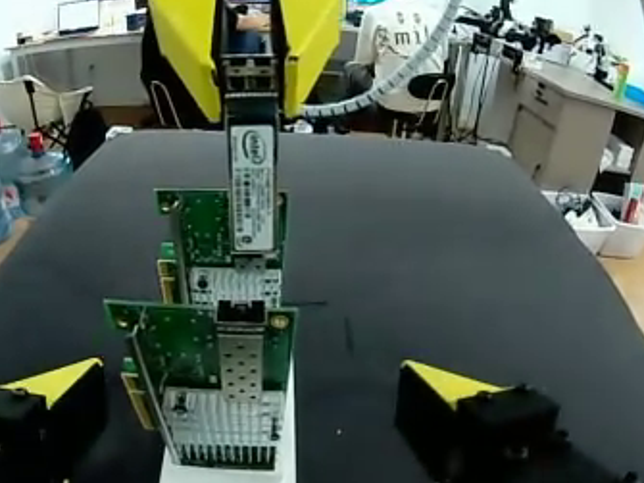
Comparing the optical module at (x=250, y=143) with the spot at (x=593, y=164), the nearer to the camera is the optical module at (x=250, y=143).
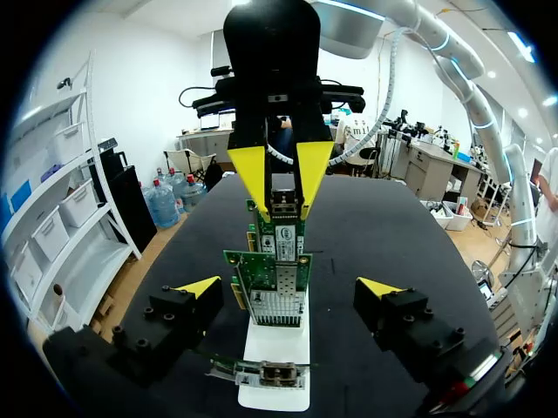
Comparing the optical module at (x=281, y=203) with the spot at (x=263, y=231), the nearer to the camera is the optical module at (x=281, y=203).
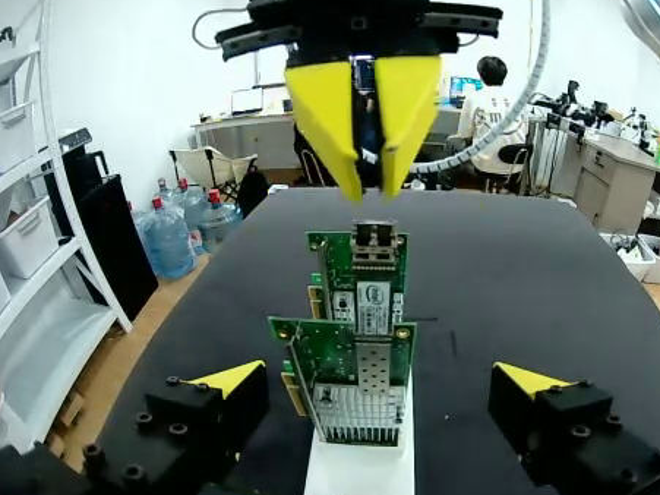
Comparing the spot at (x=610, y=73) with the stand at (x=356, y=484), the nearer to the camera is the stand at (x=356, y=484).
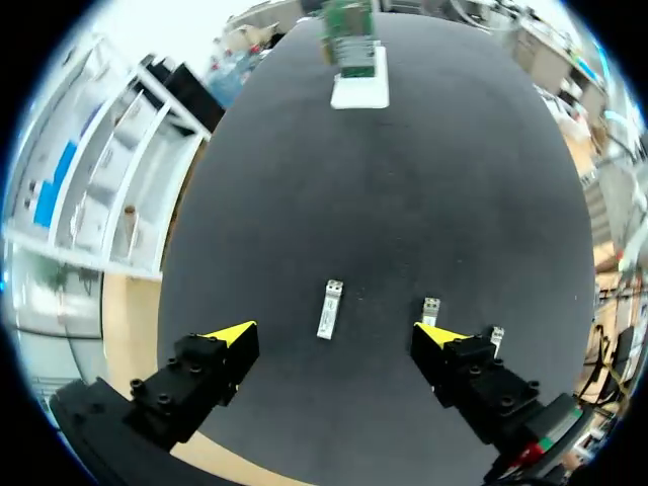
Comparing the spot at (x=488, y=360) with the spot at (x=267, y=128), the nearer to the camera is the spot at (x=488, y=360).
